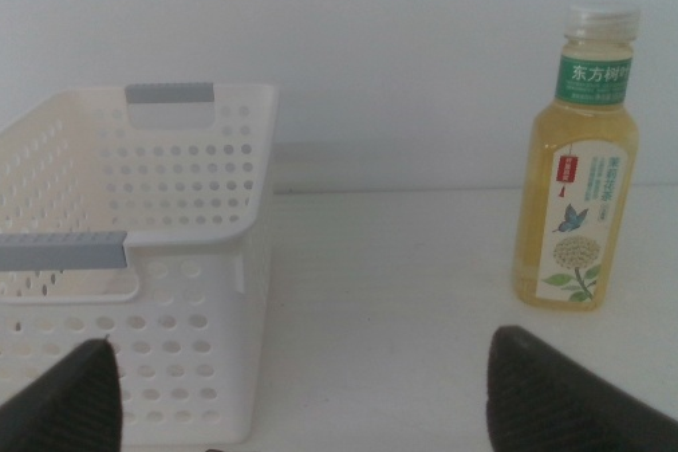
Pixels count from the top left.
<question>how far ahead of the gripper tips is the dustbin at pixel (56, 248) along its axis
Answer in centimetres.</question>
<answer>about 13cm</answer>
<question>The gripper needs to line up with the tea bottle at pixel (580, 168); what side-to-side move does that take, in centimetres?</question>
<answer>18cm right</answer>
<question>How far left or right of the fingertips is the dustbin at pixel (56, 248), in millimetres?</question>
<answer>97mm left</answer>
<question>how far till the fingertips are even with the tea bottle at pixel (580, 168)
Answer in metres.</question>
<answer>about 0.27m</answer>
